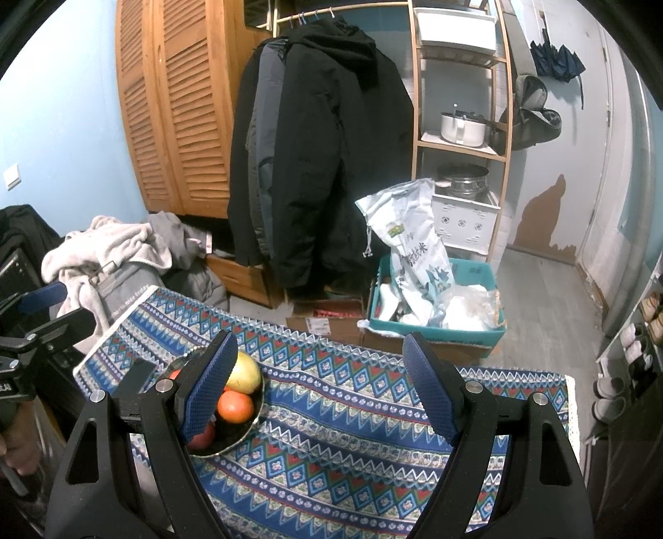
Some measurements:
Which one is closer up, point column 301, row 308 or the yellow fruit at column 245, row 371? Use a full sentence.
Of point column 301, row 308 and the yellow fruit at column 245, row 371, the lower depth value goes to the yellow fruit at column 245, row 371.
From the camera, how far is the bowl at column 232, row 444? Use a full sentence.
From the lens, the bowl at column 232, row 444 is about 328 millimetres away.
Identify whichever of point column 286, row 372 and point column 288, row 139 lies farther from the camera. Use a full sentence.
Depth comparison of point column 286, row 372 and point column 288, row 139: the farther is point column 288, row 139.
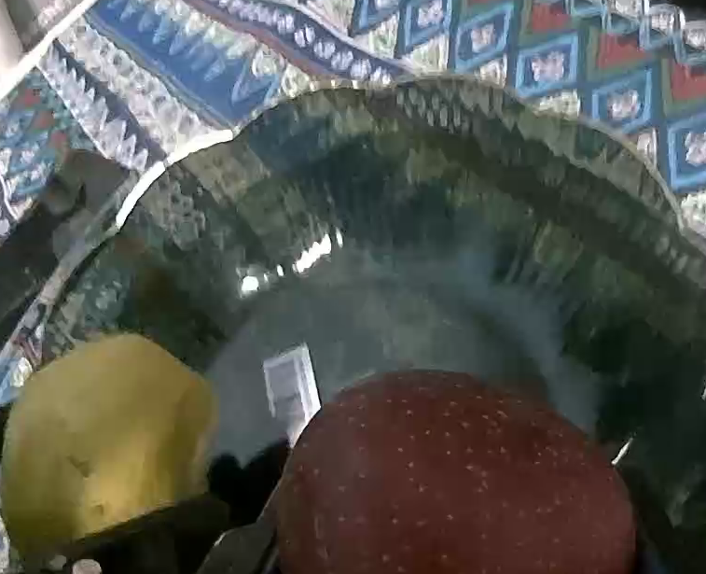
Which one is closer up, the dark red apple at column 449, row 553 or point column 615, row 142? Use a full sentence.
Of the dark red apple at column 449, row 553 and point column 615, row 142, the lower depth value goes to the dark red apple at column 449, row 553.
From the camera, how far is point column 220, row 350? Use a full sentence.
From the lens, point column 220, row 350 is about 229 millimetres away.
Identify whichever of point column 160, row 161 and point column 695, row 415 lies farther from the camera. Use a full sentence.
Depth comparison of point column 160, row 161 and point column 695, row 415: the farther is point column 160, row 161.
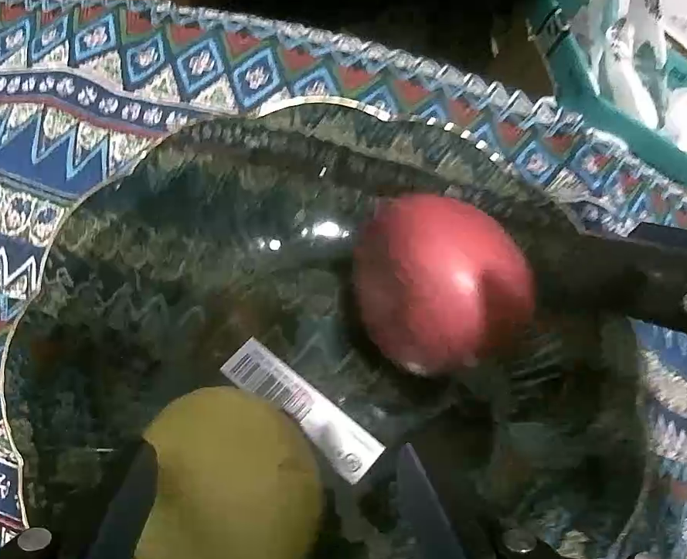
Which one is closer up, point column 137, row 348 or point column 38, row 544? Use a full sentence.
Of point column 137, row 348 and point column 38, row 544, the lower depth value goes to point column 38, row 544.
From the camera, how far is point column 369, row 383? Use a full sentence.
From the lens, point column 369, row 383 is about 200 millimetres away.
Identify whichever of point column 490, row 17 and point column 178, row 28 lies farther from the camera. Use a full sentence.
Depth comparison of point column 490, row 17 and point column 178, row 28: the farther is point column 490, row 17.
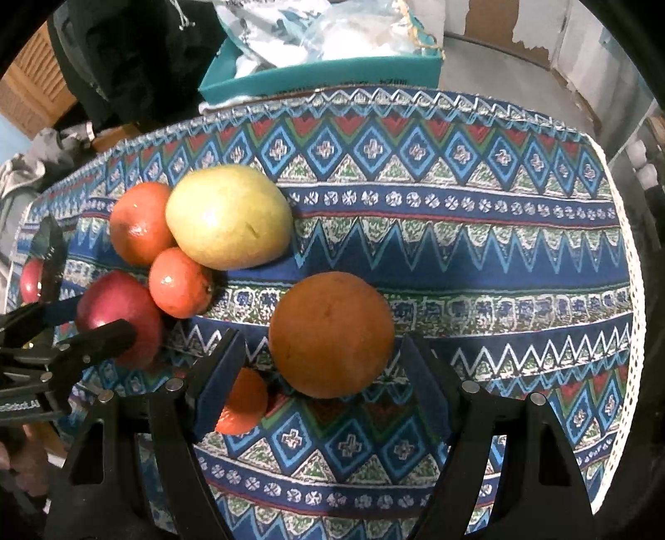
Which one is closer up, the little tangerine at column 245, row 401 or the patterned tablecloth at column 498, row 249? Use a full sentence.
Of the little tangerine at column 245, row 401 and the patterned tablecloth at column 498, row 249, the lower depth value goes to the little tangerine.
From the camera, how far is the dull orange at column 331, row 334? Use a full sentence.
From the lens, the dull orange at column 331, row 334 is about 106 millimetres away.
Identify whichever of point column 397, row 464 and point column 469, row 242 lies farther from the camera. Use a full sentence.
Depth comparison of point column 397, row 464 and point column 469, row 242: the farther is point column 469, row 242.
